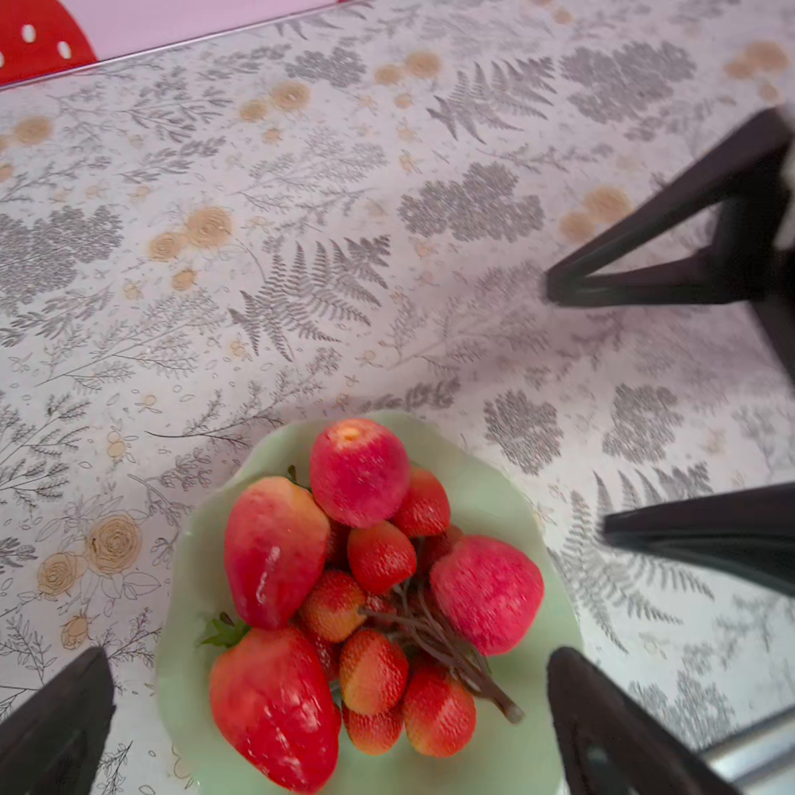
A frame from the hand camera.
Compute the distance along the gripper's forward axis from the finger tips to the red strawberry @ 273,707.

64 millimetres.

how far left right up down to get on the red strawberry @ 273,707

Left 28 millimetres, down 117 millimetres.

